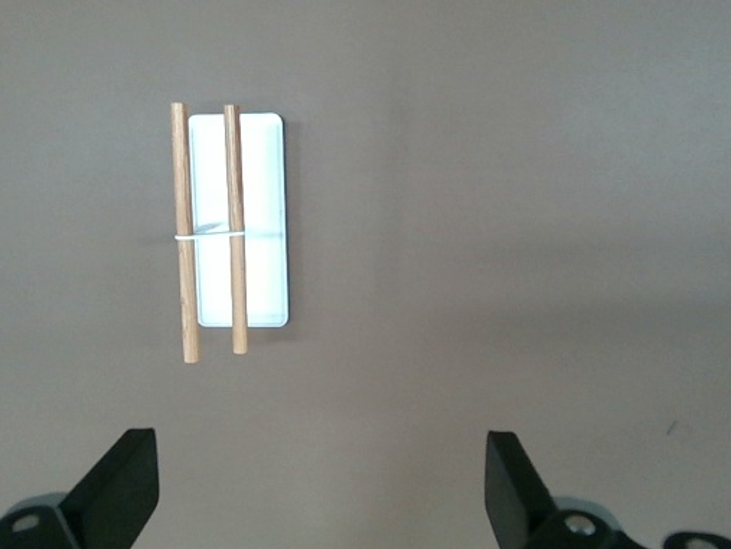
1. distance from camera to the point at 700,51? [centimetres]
The point at 700,51 sits about 59.0 centimetres away.
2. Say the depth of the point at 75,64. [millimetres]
It's roughly 611 millimetres from the lens.
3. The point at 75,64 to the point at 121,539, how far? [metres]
Around 0.629 metres.
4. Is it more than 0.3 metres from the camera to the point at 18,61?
Yes.
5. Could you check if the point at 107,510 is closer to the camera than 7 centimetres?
No.
